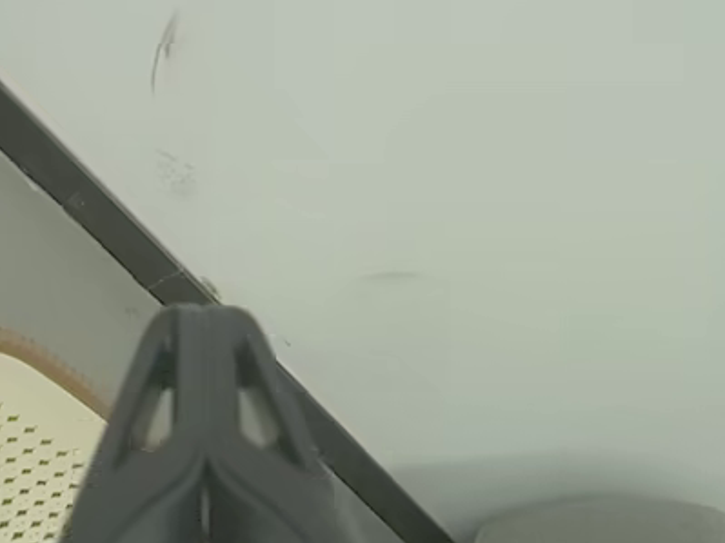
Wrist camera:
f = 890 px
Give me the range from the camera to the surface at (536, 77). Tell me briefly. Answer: Maybe 0.598 m.
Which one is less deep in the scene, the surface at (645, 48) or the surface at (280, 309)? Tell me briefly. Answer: That would be the surface at (645, 48).
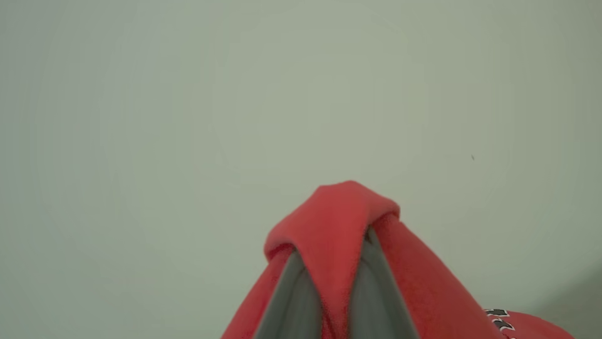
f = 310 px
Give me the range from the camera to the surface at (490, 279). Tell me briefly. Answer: Maybe 0.454 m.
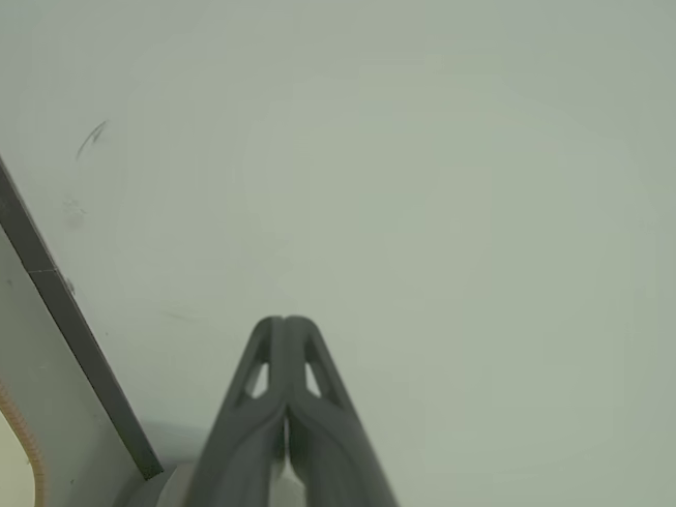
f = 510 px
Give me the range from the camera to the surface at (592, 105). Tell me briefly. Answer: Maybe 0.492 m.
